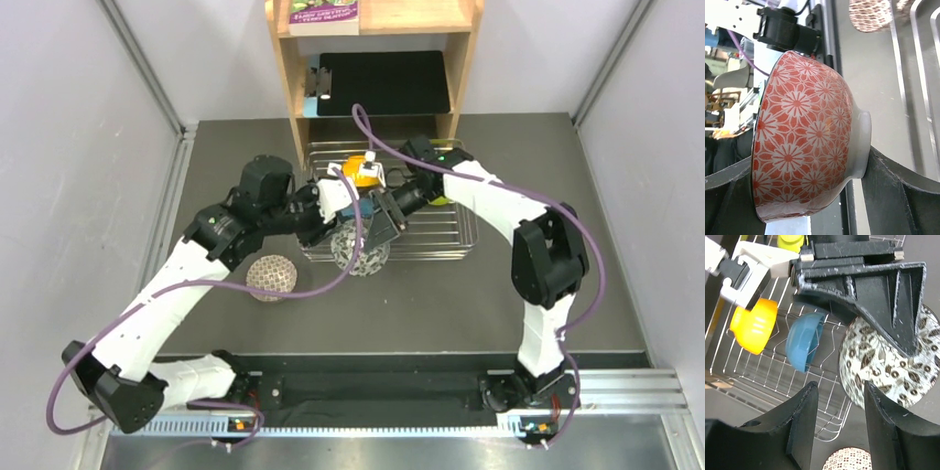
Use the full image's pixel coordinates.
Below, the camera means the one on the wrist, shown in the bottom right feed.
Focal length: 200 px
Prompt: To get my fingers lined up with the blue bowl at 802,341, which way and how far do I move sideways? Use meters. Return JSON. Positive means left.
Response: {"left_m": 0.063}

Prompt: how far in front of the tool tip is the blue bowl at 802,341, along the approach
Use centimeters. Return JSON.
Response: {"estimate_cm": 16.0}

